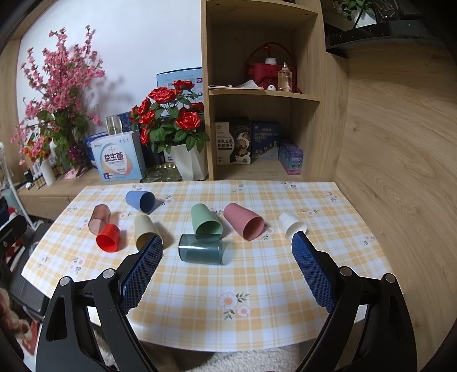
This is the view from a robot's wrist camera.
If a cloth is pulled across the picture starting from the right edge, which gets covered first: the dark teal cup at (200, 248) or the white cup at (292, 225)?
the white cup
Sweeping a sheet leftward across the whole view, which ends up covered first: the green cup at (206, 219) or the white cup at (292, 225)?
the white cup
